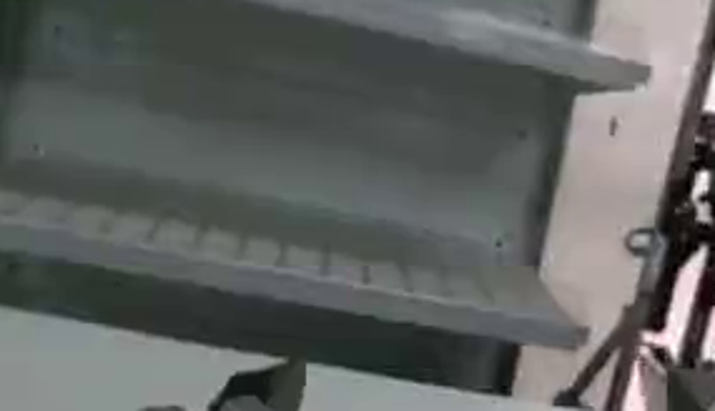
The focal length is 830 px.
Which object lies further away from the lens, the surface at 555,21 or the surface at 472,46? Use a full sentence.
Answer:
Of the surface at 555,21 and the surface at 472,46, the one farther from the camera is the surface at 555,21.
For this image, determine the depth of the surface at 688,284. Measure in meters. Use a full sentence.
Answer:
The camera is separated from the surface at 688,284 by 1.39 metres.
From this vantage point, how far off is the surface at 480,131? Measure in meters. Use a full sentence.
Answer:
The camera is separated from the surface at 480,131 by 1.43 metres.
What is the depth value of the surface at 51,134? Measure in meters. Use a full sentence.
Answer:
From the viewpoint of this photo, the surface at 51,134 is 1.38 metres away.
does the surface at 224,159 sit further than 2.5 metres away from the lens
Answer:
No
Quick sanity check: the surface at 272,101 more than 1 metre out from the camera?
Answer:
Yes
